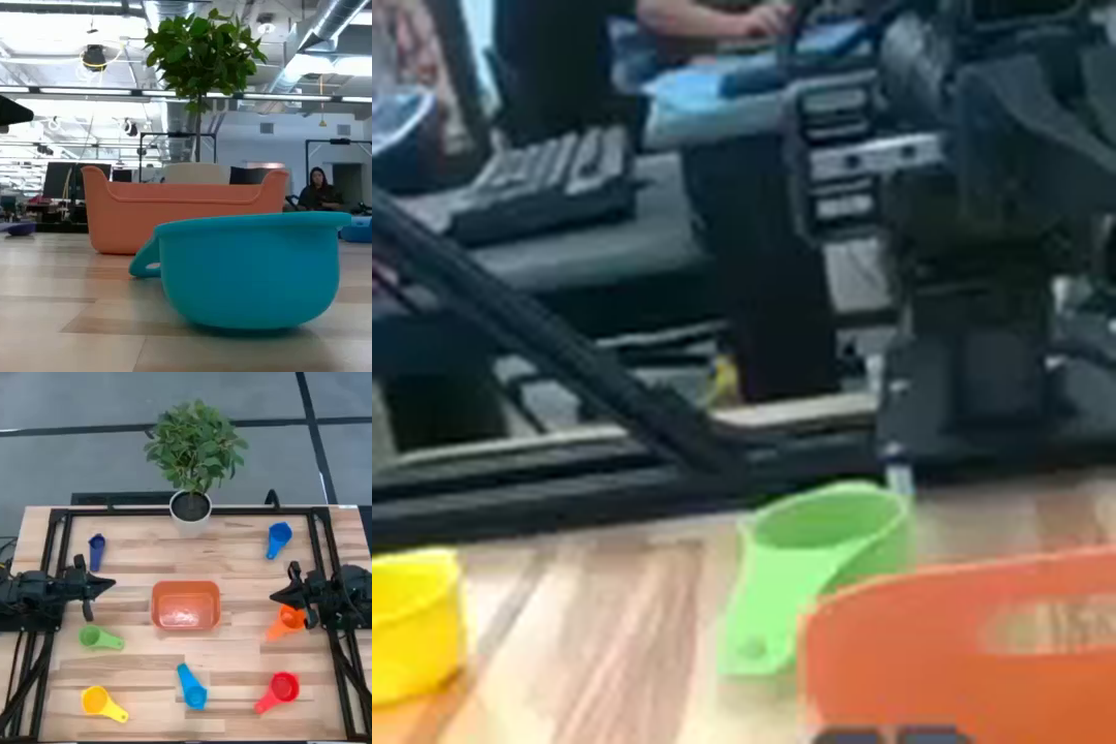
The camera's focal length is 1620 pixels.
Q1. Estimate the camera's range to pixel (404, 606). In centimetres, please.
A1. 62.5cm.

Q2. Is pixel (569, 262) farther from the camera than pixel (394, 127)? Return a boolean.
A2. False

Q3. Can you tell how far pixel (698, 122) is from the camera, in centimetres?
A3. 120.7cm.

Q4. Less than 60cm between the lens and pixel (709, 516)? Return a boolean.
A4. False

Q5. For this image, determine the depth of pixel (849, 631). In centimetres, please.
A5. 47.1cm.

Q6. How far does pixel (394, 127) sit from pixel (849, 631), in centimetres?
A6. 165.6cm.

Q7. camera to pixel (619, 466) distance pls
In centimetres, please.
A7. 84.3cm.

